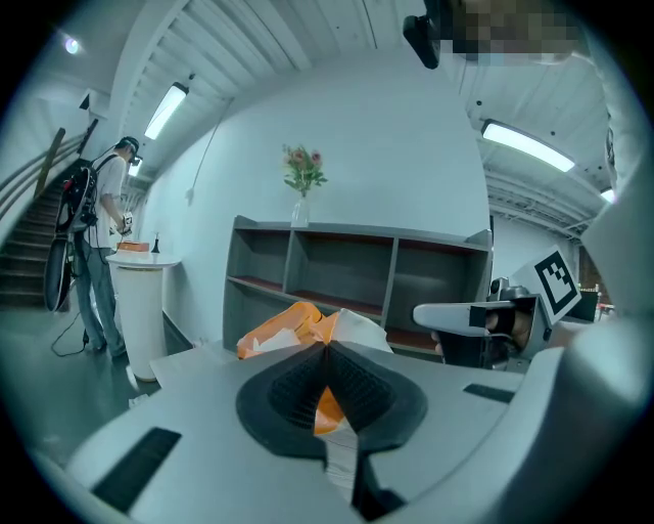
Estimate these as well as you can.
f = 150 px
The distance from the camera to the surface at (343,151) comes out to 0.59m.
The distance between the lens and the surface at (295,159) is 0.45m.
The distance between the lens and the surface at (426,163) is 0.47m.
